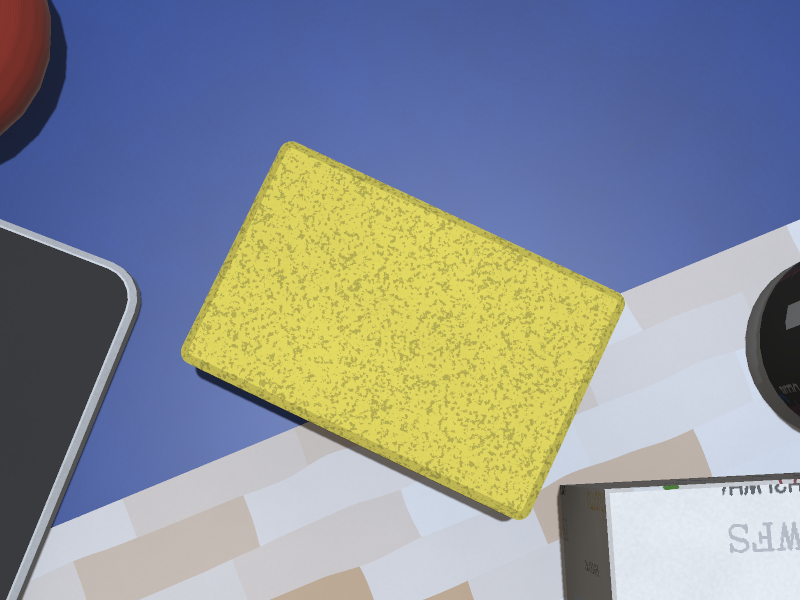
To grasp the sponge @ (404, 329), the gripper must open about 5.6 cm.
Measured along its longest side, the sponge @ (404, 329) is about 8.6 cm.
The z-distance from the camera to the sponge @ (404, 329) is 31.5 cm.
